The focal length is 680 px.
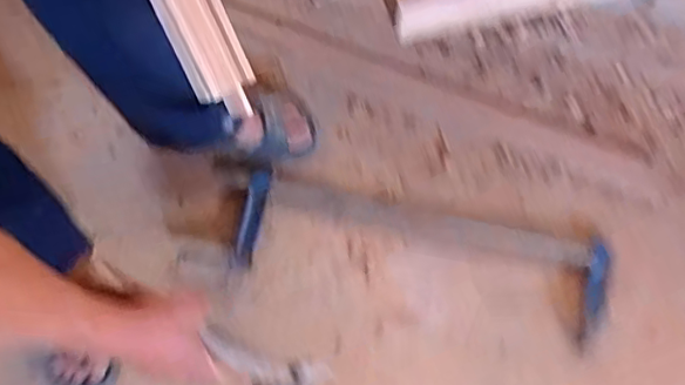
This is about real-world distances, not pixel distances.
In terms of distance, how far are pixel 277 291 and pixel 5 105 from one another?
575 mm

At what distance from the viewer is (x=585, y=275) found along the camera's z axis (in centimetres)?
100.2

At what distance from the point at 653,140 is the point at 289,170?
23.58 inches

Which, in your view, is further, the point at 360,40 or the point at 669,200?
the point at 360,40

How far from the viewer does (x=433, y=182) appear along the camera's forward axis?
1.071 m

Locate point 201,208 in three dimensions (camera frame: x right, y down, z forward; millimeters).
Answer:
(-216, 24, 1041)

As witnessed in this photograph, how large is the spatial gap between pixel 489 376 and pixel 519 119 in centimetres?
42.5

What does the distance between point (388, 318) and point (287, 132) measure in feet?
1.067

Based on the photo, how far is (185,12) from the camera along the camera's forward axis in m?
0.615

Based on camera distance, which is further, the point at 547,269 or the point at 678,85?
the point at 678,85

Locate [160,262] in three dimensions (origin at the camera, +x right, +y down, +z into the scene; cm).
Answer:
(-27.2, 10.4, 101.3)

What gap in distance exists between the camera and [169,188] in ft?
3.509

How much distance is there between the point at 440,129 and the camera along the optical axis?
1.108m

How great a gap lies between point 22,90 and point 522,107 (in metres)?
0.839

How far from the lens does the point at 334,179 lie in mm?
1068

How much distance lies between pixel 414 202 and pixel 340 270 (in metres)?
0.158

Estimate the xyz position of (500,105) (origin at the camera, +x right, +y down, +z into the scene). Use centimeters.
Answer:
(26.4, -14.6, 114.0)

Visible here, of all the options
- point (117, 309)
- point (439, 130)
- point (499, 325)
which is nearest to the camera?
point (117, 309)

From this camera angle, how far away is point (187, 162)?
3.532 feet

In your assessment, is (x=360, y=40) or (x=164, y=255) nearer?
(x=164, y=255)

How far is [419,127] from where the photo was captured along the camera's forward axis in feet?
3.637

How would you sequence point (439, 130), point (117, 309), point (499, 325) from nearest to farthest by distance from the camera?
point (117, 309) → point (499, 325) → point (439, 130)

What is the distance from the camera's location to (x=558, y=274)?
100.4 centimetres
